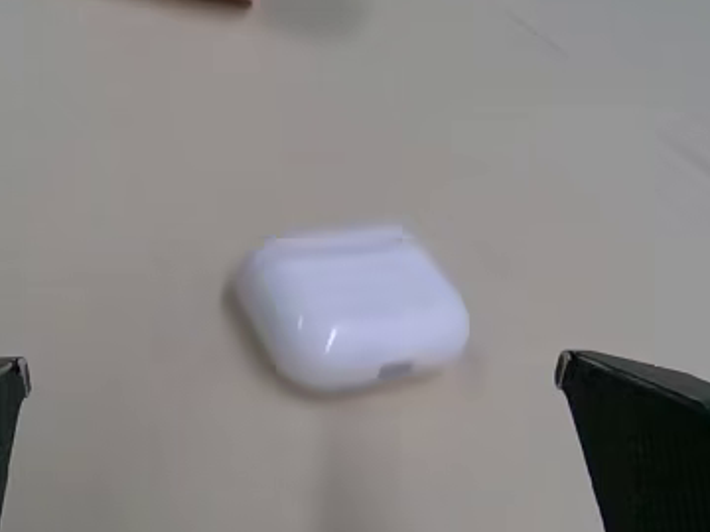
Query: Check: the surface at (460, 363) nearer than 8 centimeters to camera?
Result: No.
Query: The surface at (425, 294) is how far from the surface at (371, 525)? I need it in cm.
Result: 5.7 centimeters.
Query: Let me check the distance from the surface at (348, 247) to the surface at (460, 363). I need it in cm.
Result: 3.8 centimeters.
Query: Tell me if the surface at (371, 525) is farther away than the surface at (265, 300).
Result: No.
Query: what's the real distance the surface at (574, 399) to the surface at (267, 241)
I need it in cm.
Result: 11.6 centimeters.
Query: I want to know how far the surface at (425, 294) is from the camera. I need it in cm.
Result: 18.3 centimeters.
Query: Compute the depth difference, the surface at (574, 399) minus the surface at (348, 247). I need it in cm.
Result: -8.7 centimeters.
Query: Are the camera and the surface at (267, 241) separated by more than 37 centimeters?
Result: No.
